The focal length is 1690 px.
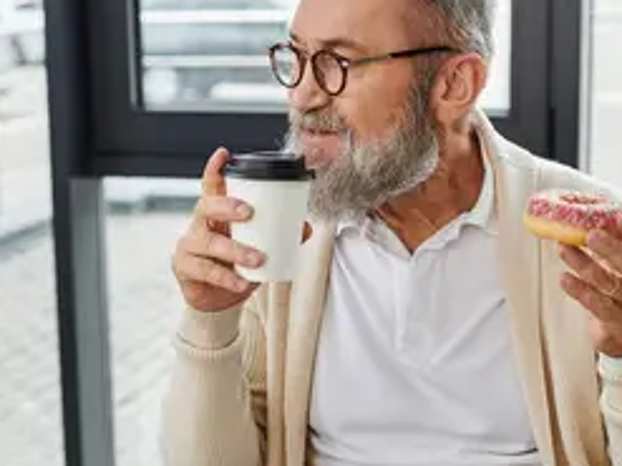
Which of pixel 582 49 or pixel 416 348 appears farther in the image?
pixel 582 49

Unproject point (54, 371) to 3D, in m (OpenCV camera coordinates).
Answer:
(-0.58, 0.31, 3.76)

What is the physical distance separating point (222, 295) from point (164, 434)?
0.29m

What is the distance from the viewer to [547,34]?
3142mm

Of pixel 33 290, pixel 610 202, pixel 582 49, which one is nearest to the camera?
pixel 610 202

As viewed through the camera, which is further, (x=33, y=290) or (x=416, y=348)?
(x=33, y=290)

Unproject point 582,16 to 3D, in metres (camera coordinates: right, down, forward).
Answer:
(0.49, -0.39, 3.13)

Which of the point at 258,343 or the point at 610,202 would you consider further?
the point at 258,343

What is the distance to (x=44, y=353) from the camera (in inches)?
149

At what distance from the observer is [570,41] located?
10.3ft

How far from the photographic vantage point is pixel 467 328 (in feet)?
6.87

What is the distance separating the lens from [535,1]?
313cm

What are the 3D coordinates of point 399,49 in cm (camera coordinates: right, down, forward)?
(11, -22, 208)

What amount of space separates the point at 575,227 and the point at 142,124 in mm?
1865

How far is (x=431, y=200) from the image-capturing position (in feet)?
7.07

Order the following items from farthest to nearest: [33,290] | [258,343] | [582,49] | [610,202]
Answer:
[33,290] > [582,49] > [258,343] > [610,202]

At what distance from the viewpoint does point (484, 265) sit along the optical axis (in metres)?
2.11

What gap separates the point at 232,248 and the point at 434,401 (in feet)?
1.49

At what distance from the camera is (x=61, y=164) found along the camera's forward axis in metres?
3.47

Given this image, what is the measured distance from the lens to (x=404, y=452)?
6.81 feet

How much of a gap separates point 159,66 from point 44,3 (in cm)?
27

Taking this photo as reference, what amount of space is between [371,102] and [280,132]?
1.30 m

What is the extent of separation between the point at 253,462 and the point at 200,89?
1492mm
